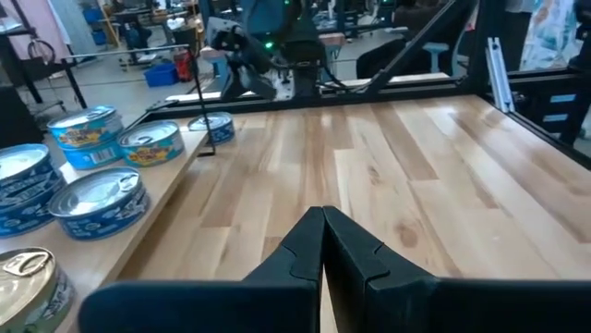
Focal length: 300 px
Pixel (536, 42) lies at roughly 95.4 in from the camera.
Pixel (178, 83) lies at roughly 166.9 in from the camera.
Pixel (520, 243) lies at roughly 11.3 in from the camera.
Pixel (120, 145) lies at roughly 15.7 in from the camera.
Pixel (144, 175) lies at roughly 15.2 in from the camera.
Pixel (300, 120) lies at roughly 24.0 in from the camera.
